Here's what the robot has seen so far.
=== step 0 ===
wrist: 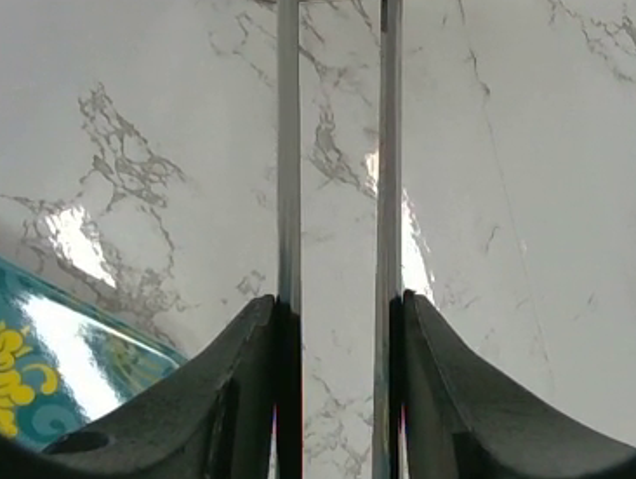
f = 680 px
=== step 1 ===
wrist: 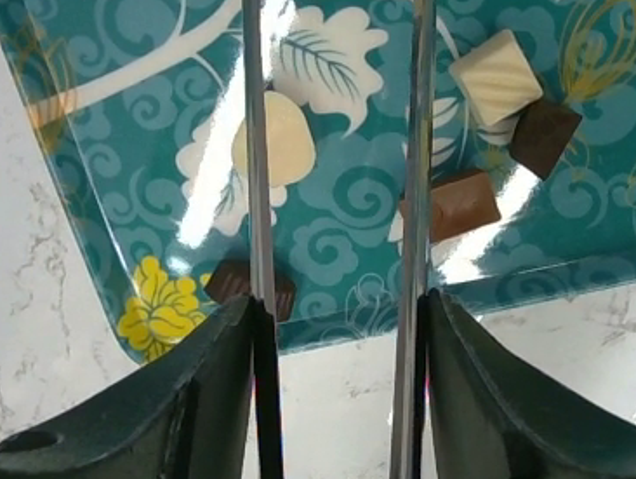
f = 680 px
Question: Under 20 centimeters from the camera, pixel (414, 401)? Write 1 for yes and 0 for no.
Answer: 1

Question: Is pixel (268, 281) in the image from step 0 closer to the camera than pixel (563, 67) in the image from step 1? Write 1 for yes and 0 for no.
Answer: 0

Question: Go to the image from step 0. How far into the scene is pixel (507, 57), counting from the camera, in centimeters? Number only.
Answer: 28.8

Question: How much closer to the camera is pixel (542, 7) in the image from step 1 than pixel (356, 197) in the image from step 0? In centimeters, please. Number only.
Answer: 4.4

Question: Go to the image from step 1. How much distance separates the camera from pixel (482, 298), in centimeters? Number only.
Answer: 28.1

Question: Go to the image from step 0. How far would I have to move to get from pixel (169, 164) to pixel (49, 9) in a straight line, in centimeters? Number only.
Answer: 7.1

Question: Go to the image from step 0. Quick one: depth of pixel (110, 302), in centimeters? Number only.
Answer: 28.0

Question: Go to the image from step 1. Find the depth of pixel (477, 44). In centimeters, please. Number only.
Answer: 25.1

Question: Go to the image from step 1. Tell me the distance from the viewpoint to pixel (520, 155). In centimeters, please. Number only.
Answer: 24.4

